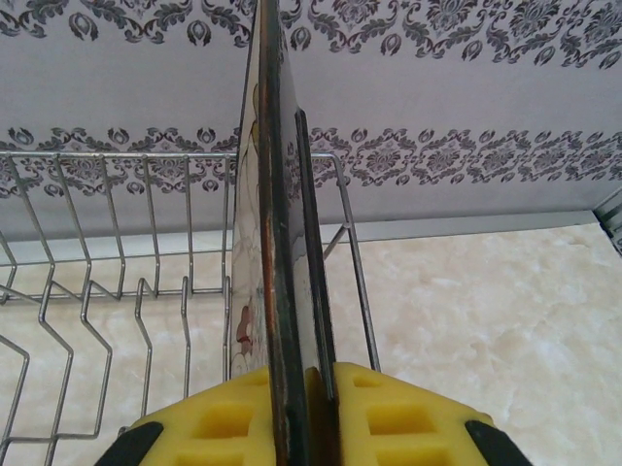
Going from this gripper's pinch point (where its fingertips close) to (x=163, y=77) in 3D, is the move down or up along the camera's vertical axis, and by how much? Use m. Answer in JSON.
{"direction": "up", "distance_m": 0.134}

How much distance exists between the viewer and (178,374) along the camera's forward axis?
28.2 centimetres

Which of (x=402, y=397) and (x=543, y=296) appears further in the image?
(x=543, y=296)

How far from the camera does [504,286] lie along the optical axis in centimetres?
37.2

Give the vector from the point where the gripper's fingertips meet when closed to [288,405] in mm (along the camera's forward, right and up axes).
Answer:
(-34, -4, 9)

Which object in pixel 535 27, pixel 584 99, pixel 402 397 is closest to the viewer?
pixel 402 397

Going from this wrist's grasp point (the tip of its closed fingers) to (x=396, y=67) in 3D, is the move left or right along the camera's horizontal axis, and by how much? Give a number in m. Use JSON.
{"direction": "right", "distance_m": 0.057}

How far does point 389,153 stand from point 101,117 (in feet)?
0.726

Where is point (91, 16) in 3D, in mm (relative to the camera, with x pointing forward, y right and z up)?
(199, -115, 116)

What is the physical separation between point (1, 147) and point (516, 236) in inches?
18.15

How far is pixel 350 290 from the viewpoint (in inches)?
13.46

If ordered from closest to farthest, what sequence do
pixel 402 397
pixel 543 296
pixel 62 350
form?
pixel 402 397 < pixel 62 350 < pixel 543 296

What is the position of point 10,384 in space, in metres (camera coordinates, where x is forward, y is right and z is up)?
(0.262, -0.208, -0.102)

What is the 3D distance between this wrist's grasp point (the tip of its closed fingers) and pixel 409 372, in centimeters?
24.4

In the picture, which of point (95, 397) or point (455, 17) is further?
point (95, 397)

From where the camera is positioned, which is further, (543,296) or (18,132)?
(543,296)

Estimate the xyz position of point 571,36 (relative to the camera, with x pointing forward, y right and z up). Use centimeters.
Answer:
(26.0, 17.9, 13.8)

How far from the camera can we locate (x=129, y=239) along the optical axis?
1.123ft

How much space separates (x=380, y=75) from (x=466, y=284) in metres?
0.214

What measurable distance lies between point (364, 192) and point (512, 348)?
0.637 ft

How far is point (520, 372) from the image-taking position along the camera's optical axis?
328 millimetres

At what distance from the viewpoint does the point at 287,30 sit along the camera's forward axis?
8.81 inches

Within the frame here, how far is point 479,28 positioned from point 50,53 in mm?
258

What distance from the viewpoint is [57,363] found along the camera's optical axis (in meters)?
0.274

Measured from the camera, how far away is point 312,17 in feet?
0.721

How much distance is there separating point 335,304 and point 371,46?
0.663ft

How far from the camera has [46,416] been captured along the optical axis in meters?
0.256
